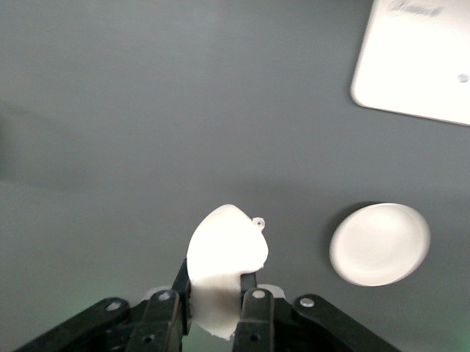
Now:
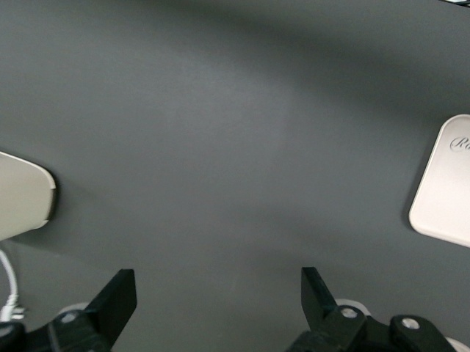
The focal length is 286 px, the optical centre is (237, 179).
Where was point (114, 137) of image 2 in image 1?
[31, 39]
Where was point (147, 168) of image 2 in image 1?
[77, 72]
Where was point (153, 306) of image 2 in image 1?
[112, 219]
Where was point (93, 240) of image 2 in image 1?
[36, 160]
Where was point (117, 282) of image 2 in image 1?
on the gripper
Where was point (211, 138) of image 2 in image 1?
[141, 29]
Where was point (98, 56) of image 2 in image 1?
out of view
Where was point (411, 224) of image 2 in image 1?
[352, 98]
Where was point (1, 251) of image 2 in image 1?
out of view
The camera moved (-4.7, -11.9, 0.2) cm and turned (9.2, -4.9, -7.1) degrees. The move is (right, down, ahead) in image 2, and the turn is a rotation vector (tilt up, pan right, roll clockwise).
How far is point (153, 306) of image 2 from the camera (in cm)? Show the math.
Same point in image 1: (112, 219)
Lens distortion: small
Without the rotation = (112, 219) rotated by (-9.2, 4.9, 7.1) degrees = (130, 250)
Shift in y = 250 - 306 = -56 px
Pixels from centre = 250 - 179 = 71 px
Depth = (focal length * move down - pixels from centre * move ahead) / shift = (286 * (-11.9) - 71 * 0.2) / (-56) = (-3403.4 - 14.2) / (-56) = -3417.6 / (-56) = 61.0 cm
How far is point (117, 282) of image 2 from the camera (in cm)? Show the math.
Same point in image 1: it moves with the camera, so can't triangulate
Depth by eye ~ 13.5 cm
